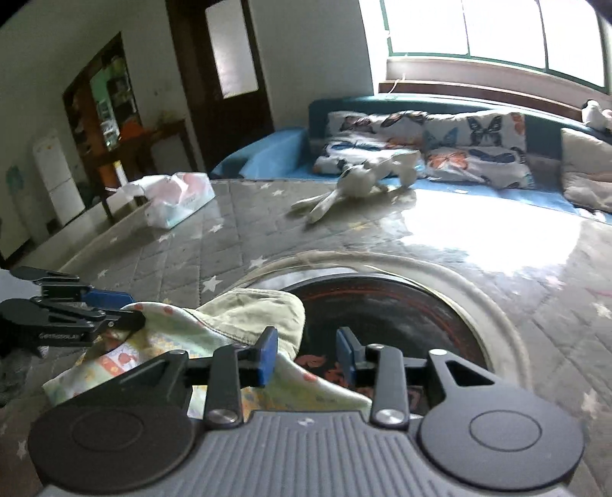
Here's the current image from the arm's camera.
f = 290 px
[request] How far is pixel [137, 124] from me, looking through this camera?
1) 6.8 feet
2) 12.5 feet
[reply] 1
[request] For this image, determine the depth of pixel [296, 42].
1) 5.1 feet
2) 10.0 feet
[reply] 1
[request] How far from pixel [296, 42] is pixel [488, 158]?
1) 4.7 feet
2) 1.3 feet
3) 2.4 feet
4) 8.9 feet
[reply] 1
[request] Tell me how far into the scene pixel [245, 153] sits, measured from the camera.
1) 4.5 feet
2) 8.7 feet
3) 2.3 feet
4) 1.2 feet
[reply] 1
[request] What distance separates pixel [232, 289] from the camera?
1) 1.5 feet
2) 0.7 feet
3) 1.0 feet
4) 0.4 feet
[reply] 3
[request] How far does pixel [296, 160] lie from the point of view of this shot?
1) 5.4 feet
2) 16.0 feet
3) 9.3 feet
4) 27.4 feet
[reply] 1
